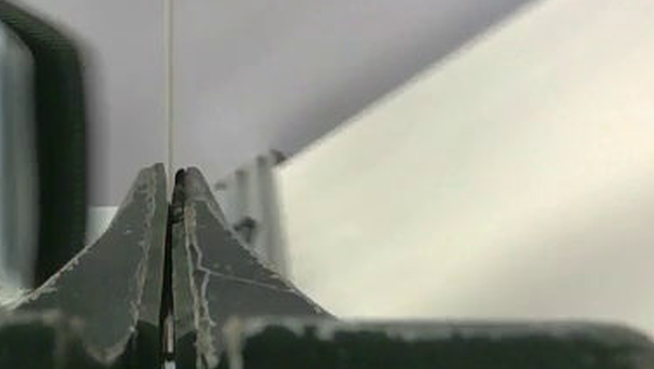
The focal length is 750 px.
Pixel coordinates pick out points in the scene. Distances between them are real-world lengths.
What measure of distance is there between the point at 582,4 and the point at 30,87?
2.038 ft

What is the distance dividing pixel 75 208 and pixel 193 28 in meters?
0.602

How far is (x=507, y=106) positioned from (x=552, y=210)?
0.142 meters

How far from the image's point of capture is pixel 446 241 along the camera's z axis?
595 mm

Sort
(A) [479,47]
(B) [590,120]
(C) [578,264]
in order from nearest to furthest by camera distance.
1. (C) [578,264]
2. (B) [590,120]
3. (A) [479,47]

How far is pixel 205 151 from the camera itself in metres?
0.860

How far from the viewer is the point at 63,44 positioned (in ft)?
0.600

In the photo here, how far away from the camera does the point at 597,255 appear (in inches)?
19.99

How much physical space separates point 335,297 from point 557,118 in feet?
0.725

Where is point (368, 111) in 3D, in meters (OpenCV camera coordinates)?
(0.041, -0.078, 0.808)

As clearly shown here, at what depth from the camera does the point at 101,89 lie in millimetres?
806

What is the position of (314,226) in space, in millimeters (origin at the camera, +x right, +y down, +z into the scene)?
(-14, 37, 710)

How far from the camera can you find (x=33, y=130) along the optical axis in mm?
194

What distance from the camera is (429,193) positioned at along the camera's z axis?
0.648 m

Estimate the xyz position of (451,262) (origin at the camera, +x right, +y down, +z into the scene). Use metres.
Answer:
(0.086, 0.054, 0.576)

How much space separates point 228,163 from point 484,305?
41.7 centimetres

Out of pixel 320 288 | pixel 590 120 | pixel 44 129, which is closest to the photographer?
pixel 44 129

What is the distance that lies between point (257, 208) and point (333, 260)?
0.151 m

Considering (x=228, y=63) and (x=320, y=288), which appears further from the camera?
(x=228, y=63)

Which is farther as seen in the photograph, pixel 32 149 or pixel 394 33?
pixel 394 33

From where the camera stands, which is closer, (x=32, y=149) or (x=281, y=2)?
(x=32, y=149)

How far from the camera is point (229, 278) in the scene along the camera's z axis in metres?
0.091

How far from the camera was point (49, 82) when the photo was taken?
0.613 ft
